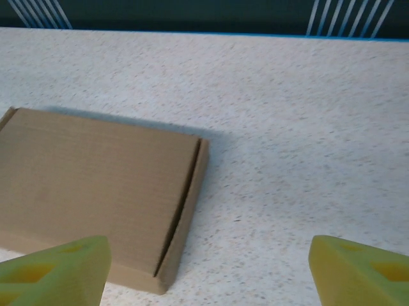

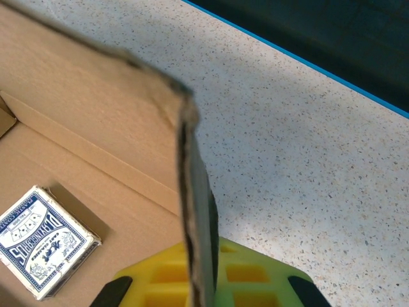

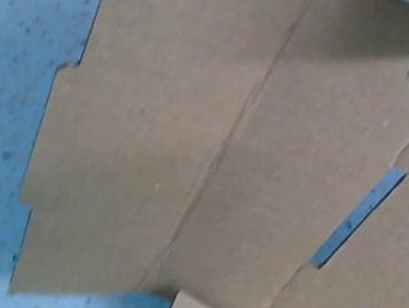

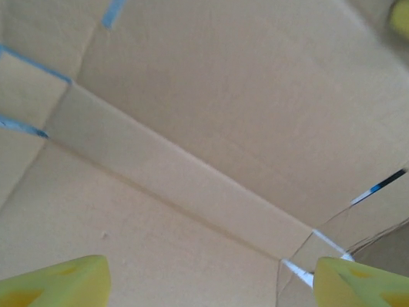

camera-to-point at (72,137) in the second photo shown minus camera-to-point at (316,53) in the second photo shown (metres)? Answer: About -0.113m.
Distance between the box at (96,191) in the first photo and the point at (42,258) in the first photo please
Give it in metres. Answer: About 0.207m.
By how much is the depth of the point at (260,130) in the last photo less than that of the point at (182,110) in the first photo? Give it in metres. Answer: 0.137m.
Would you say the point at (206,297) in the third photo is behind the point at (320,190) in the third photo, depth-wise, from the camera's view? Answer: Yes.
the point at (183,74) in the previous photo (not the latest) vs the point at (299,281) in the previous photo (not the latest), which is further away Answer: The point at (299,281) in the previous photo (not the latest).
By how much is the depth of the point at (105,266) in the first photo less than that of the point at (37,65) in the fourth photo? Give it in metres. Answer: 0.129m.
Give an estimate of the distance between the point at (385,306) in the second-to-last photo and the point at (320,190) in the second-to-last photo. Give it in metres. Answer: About 0.072m.
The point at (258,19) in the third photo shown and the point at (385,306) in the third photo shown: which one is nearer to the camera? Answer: The point at (258,19) in the third photo shown.
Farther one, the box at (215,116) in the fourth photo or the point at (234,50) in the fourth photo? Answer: The box at (215,116) in the fourth photo.
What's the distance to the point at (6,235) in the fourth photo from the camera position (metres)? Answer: About 0.206m.
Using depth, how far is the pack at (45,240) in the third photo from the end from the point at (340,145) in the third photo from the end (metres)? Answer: About 0.340m.
